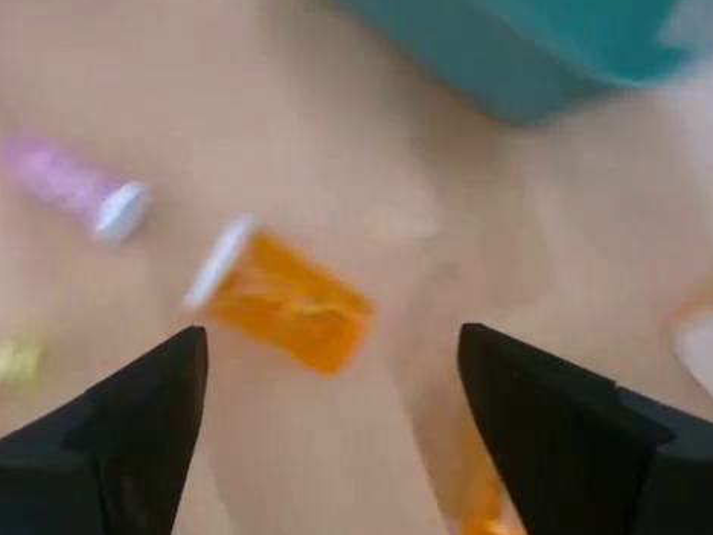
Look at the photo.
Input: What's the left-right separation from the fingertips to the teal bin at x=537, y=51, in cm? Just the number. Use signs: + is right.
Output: 8
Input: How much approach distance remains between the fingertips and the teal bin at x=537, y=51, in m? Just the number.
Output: 0.10
